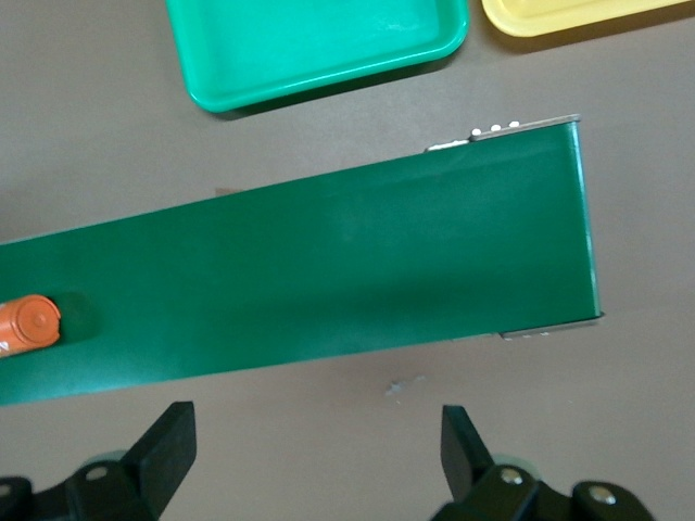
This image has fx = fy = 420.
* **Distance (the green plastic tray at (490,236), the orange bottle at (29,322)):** 38.9 cm
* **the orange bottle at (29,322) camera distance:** 35.5 cm
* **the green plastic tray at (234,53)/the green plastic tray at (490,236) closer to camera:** the green plastic tray at (490,236)
